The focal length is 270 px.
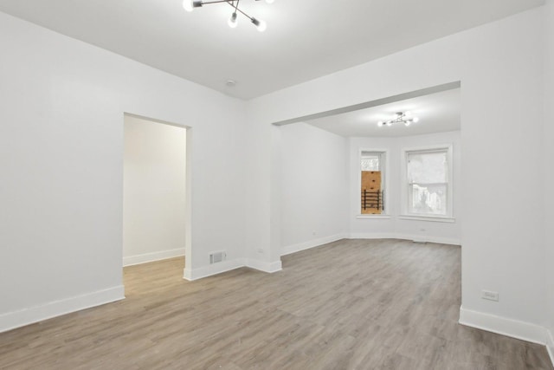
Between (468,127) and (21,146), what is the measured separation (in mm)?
4419

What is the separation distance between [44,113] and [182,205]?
322 cm

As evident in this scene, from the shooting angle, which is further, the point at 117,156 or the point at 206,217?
the point at 206,217

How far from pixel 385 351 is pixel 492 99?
249 centimetres

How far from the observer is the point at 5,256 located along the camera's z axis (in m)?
2.55

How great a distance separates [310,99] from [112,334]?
363 cm

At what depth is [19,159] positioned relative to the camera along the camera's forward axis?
266cm

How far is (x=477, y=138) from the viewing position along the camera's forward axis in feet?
8.75

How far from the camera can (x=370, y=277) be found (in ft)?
13.6

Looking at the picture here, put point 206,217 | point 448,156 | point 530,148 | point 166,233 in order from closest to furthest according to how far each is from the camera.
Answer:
point 530,148
point 206,217
point 166,233
point 448,156

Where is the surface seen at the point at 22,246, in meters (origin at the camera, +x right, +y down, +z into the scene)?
(-2.47, 0.60, 2.65)

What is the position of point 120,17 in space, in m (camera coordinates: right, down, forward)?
(-1.50, -1.60, 2.61)

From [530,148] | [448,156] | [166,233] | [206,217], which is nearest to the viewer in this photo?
[530,148]

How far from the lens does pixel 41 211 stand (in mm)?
2768

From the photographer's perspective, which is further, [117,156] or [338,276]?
[338,276]

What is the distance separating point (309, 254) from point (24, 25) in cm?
532

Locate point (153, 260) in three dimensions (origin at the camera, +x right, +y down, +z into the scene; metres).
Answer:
(-2.36, 1.44, 5.20)

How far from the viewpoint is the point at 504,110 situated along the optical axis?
2.54 m

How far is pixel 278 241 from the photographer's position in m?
4.66

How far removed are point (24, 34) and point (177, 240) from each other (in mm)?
3968

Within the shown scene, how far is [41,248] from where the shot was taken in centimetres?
275

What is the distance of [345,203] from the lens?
770 cm
